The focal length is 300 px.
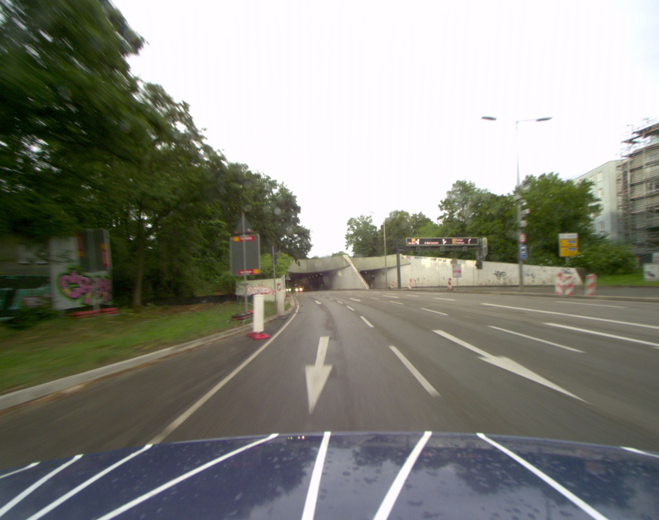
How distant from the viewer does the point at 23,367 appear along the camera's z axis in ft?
16.7

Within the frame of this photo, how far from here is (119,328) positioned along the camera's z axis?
10392 mm

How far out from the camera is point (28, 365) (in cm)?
525

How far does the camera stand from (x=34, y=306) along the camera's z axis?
44.3 feet

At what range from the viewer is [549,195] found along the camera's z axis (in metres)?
37.3

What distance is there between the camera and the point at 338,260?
229 feet

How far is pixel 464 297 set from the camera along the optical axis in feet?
60.5

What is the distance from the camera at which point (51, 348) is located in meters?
7.43

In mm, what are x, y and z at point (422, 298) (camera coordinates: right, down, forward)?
(6174, 2619, 19717)

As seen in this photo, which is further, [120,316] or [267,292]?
[267,292]

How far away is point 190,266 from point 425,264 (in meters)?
46.3

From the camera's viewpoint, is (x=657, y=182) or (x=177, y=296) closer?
(x=177, y=296)

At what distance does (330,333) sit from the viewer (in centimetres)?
878

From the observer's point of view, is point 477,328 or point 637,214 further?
point 637,214

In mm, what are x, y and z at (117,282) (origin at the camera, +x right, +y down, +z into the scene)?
(-14343, 1594, 19952)

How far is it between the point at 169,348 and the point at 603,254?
3897 cm

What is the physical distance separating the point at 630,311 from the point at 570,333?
470 centimetres

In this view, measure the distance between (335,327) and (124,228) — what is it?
2396 cm

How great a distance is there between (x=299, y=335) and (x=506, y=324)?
6293 millimetres

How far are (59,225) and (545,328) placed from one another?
1985 centimetres

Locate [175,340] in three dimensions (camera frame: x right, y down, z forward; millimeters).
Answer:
(-4021, 2106, 7611)

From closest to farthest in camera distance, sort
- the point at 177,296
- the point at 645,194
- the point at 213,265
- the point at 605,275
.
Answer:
1. the point at 177,296
2. the point at 213,265
3. the point at 605,275
4. the point at 645,194

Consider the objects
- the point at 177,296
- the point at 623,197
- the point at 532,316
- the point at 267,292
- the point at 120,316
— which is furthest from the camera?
the point at 623,197
